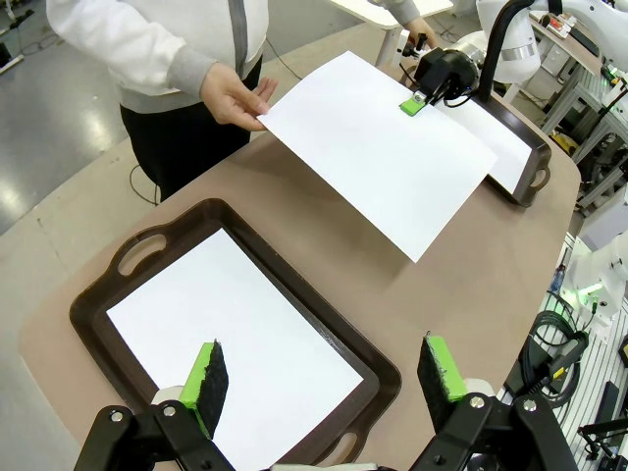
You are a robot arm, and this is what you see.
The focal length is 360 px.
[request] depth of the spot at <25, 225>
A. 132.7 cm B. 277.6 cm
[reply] A.
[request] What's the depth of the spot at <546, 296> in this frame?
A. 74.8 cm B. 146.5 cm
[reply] A.
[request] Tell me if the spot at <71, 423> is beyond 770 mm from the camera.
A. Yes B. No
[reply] B.
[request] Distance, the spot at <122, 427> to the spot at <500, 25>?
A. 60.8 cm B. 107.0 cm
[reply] A.
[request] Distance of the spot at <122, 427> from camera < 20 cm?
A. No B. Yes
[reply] B.
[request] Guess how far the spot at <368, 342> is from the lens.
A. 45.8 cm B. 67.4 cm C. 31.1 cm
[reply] A.
